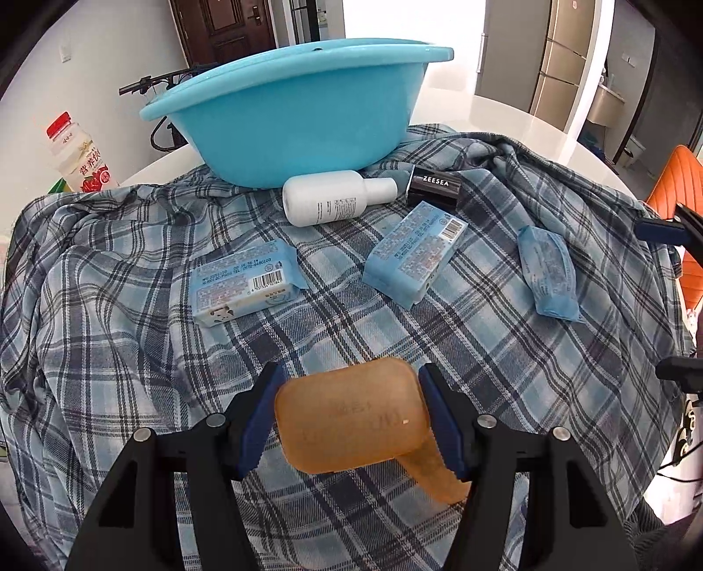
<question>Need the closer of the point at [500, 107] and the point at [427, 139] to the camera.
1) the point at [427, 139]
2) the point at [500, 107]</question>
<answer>1</answer>
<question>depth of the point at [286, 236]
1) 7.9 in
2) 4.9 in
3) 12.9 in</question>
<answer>1</answer>
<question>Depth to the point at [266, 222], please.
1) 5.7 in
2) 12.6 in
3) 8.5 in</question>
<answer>3</answer>
